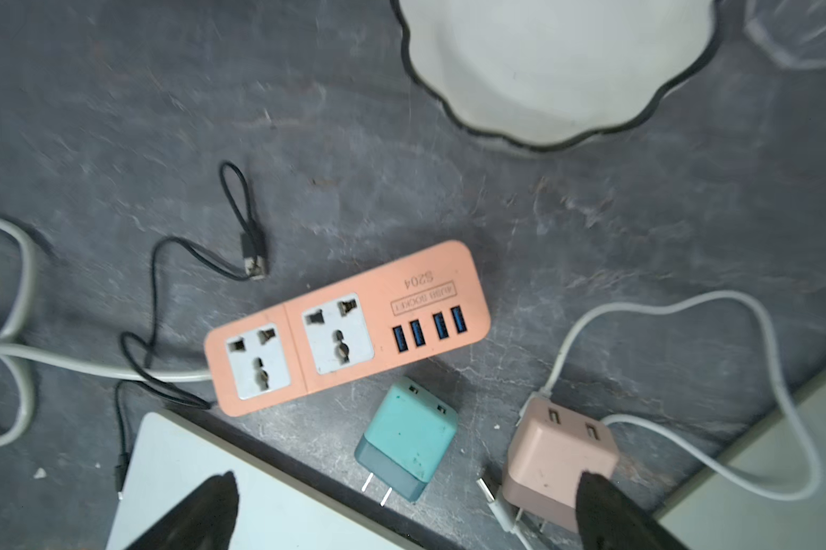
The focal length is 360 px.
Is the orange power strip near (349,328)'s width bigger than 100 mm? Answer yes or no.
No
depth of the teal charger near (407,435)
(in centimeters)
18.6 cm
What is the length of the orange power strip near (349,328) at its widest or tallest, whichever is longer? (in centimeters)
15.7 cm
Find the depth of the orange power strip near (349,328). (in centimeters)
18.8 cm
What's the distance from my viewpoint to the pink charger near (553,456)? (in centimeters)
16.7 cm
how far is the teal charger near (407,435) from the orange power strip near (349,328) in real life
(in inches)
2.4 in
